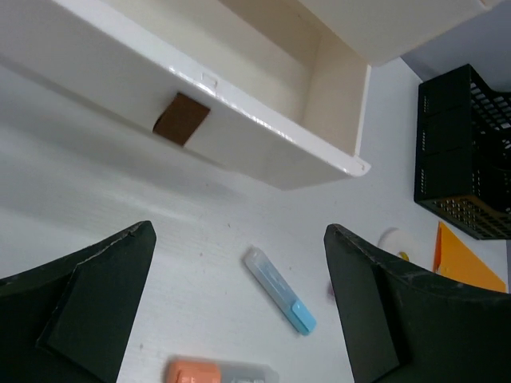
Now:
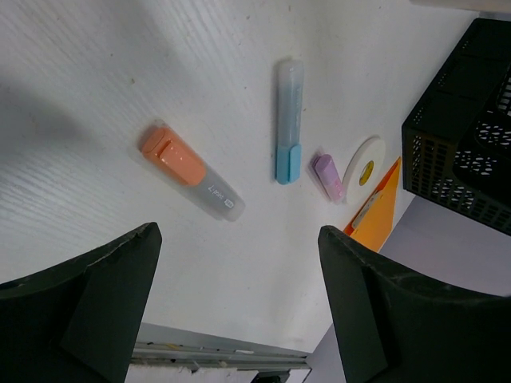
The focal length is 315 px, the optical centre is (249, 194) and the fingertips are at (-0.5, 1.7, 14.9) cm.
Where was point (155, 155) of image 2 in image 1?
out of view
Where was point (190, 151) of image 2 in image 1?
[201, 365]
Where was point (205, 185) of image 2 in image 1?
[226, 382]
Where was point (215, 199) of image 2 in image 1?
out of view
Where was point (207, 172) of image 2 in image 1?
[225, 371]
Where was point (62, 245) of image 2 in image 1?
out of view
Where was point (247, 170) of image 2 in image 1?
[266, 343]
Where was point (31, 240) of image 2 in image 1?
out of view
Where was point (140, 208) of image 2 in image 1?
out of view
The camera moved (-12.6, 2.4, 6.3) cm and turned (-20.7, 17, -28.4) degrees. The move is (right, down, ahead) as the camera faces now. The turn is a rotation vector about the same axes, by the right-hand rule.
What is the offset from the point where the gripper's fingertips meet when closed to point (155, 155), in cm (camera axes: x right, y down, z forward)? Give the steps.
Same point in image 1: out of view, so can't triangulate
Depth: about 19.0 cm
Right of the camera = (x - centre x) * depth / focal length = (155 - 249) * 19.0 / 315 = -5.7 cm
Down from the camera = (y - centre y) * depth / focal length = (155 - 194) * 19.0 / 315 = -2.4 cm
From the fingertips = (right, down, depth) - fingertips = (-5.7, -2.4, 19.0) - (-0.5, 1.7, 14.9) = (-5.2, -4.1, 4.1) cm
Would the fingertips close on that exact spot? no
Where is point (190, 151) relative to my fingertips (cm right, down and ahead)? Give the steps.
Same point in image 1: (201, 365)
Lens distortion: small
Corrected for the turn = (201, 365) rotated by (20.7, -17, 28.4) degrees = (59, 187)
Shift in x = 59 - 190 = -131 px
Pixels from centre = 59 - 249 = -190 px
Depth = (focal length * move right - pixels from centre * move ahead) / shift = (315 * (-12.6) - (-190) * 6.3) / (-131) = (-3969 - (-1197)) / (-131) = -2772 / (-131) = 21.2 cm
Right of the camera = (x - centre x) * depth / focal length = (190 - 249) * 21.2 / 315 = -4.0 cm
Down from the camera = (y - centre y) * depth / focal length = (151 - 194) * 21.2 / 315 = -2.9 cm
From the fingertips = (right, down, depth) - fingertips = (-4.0, -2.9, 21.2) - (-0.5, 1.7, 14.9) = (-3.5, -4.6, 6.3) cm
Would the fingertips close on that exact spot? no
